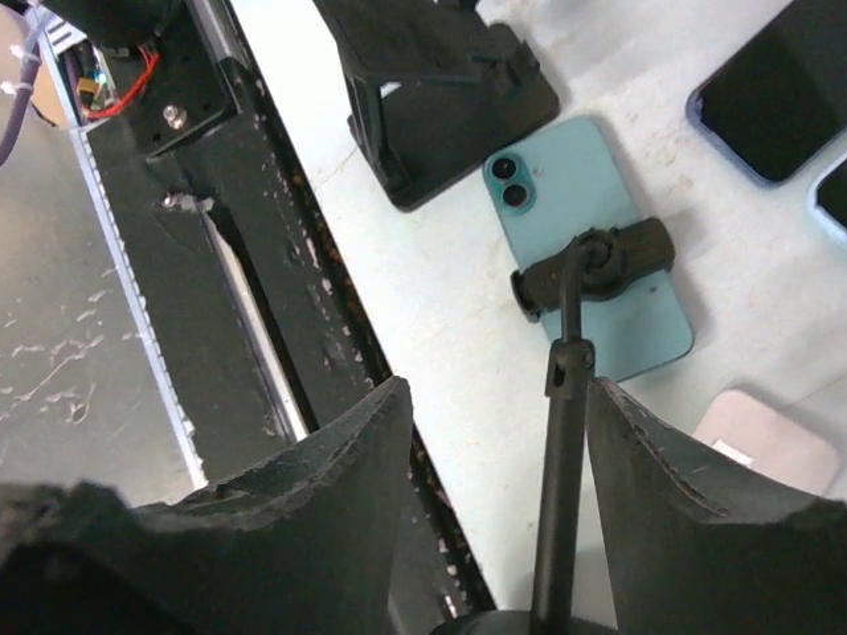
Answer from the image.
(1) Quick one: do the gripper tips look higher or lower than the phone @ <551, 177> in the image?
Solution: Lower.
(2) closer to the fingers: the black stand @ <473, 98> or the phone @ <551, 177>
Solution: The phone.
